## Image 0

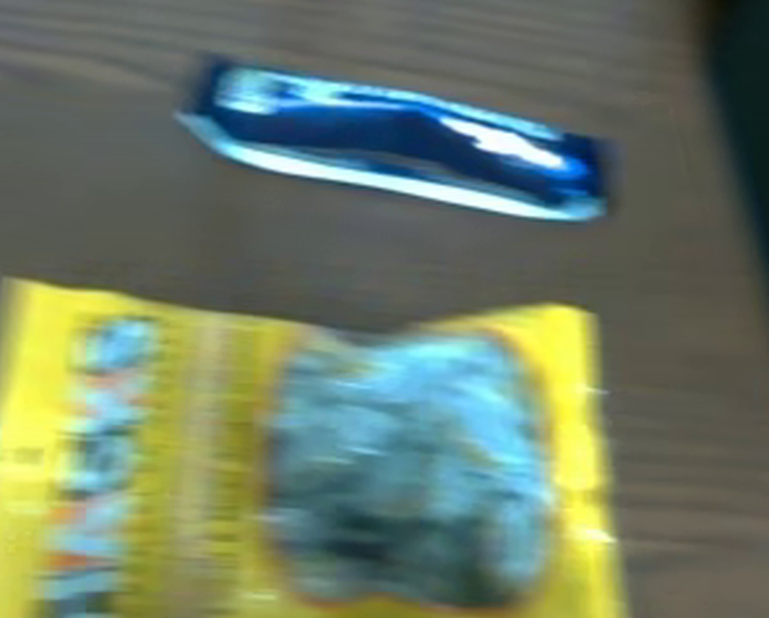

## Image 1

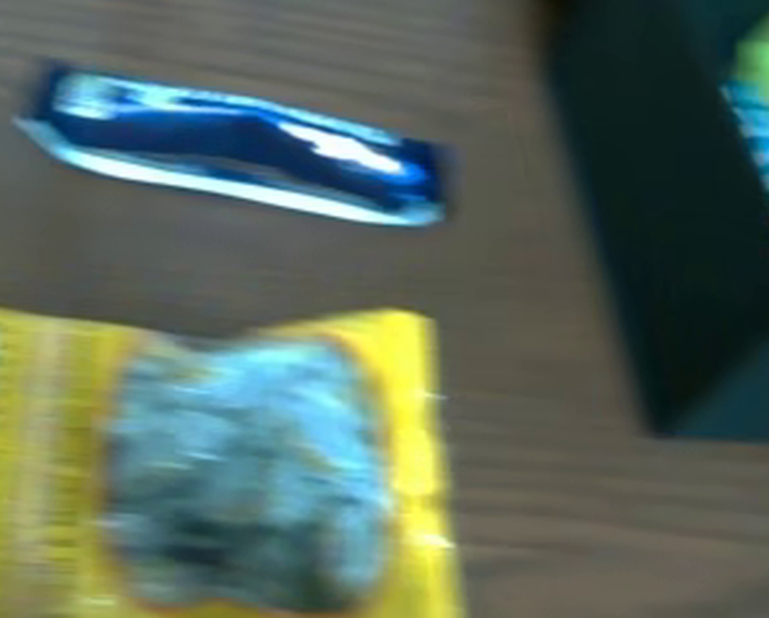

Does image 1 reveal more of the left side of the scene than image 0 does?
No
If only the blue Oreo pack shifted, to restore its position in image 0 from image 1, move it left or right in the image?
Right
